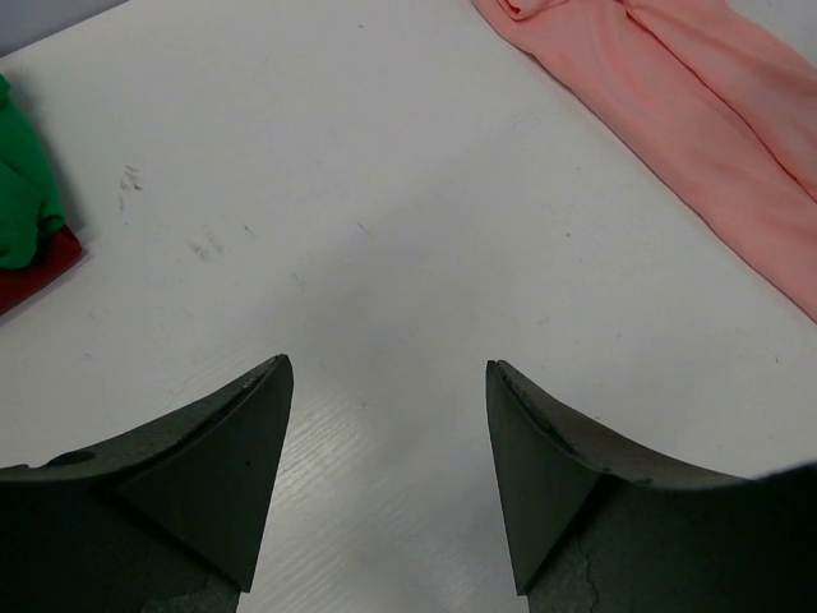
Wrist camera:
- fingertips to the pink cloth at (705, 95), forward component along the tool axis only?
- Around 0.346 m to go.
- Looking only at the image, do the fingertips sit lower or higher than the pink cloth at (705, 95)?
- The fingertips are lower in the image.
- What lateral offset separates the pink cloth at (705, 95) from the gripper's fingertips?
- Should be 0.265 m to the right.
